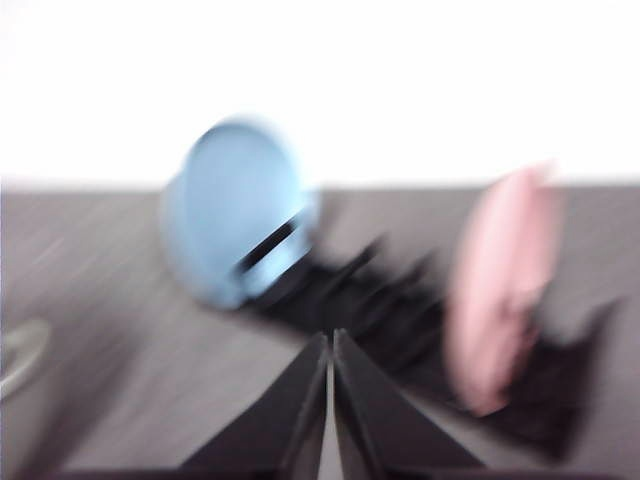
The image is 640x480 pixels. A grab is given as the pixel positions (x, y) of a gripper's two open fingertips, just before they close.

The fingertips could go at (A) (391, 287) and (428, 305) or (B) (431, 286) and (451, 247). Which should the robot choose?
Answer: A

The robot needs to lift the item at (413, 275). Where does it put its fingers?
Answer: [[398, 314], [427, 271]]

